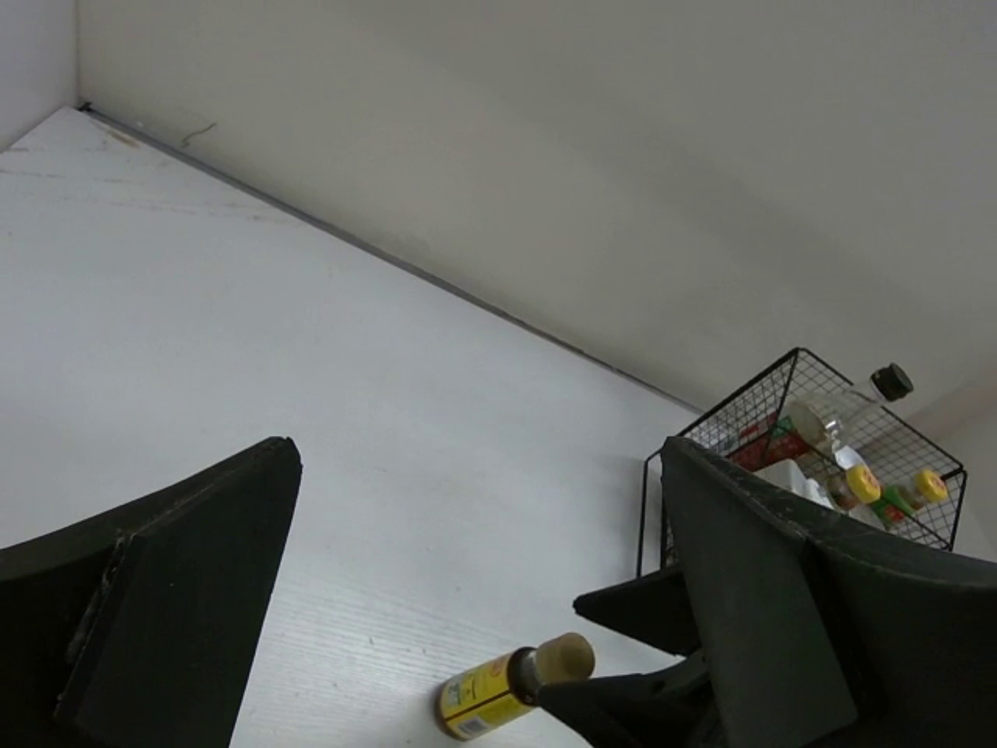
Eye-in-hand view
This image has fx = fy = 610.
(1) Not the length, the width: how wide is the small yellow bottle at (496, 692)? Roughly is fine.
Solution: 0.04 m
(2) Depth-wise, which is further back, the small yellow bottle at (496, 692) or the basket at (739, 429)?
Solution: The basket
